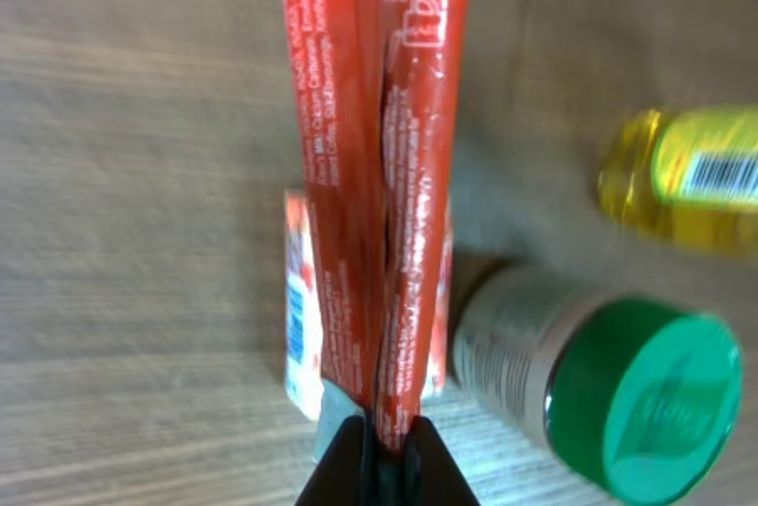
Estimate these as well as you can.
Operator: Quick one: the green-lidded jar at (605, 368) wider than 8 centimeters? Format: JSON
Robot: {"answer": false}
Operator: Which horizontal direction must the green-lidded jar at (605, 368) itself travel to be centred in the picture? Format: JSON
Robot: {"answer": "left"}
